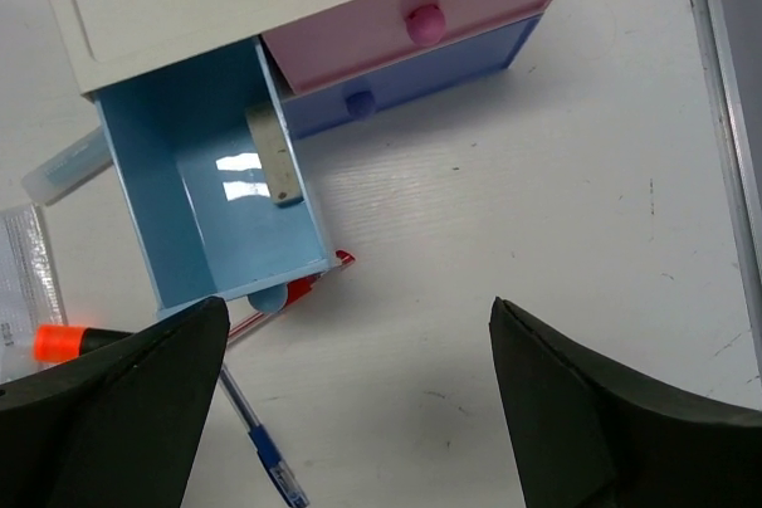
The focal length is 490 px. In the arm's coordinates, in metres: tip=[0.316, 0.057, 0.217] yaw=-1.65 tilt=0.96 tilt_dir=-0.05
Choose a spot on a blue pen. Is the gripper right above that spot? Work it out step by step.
Blue pen: pixel (276, 468)
Where the gripper would land: (379, 299)
Error right in the picture ≈ -0.071 m
Error up in the picture ≈ -0.120 m
Picture right, in the arm's axes = (cos(yaw), sin(yaw)) = (cos(-1.65), sin(-1.65)) = (-0.079, -0.997)
Picture up, in the arm's axes = (-sin(yaw), cos(yaw)) = (0.997, -0.079)
Move = error right × picture right + error up × picture up = -0.071 × (-0.079, -0.997) + (-0.120) × (0.997, -0.079) = (-0.114, 0.080) m
Goal = tip + move = (0.316, 0.057) + (-0.114, 0.080) = (0.202, 0.137) m
Length of the move = √((-0.114)² + 0.080²) = 0.139 m
Lined up (within 0.02 m)? 0.139 ≥ 0.02, so no
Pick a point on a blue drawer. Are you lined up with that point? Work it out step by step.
Blue drawer: pixel (463, 60)
Where the gripper would land: (379, 299)
Error right in the picture ≈ 0.054 m
Error up in the picture ≈ 0.154 m
Picture right, in the arm's axes = (cos(yaw), sin(yaw)) = (cos(-1.65), sin(-1.65)) = (-0.079, -0.997)
Picture up, in the arm's axes = (-sin(yaw), cos(yaw)) = (0.997, -0.079)
Move = error right × picture right + error up × picture up = 0.054 × (-0.079, -0.997) + 0.154 × (0.997, -0.079) = (0.149, -0.066) m
Goal = tip + move = (0.316, 0.057) + (0.149, -0.066) = (0.465, -0.009) m
Length of the move = √(0.149² + (-0.066)²) = 0.163 m
Lined up (within 0.02 m)? 0.163 ≥ 0.02, so no
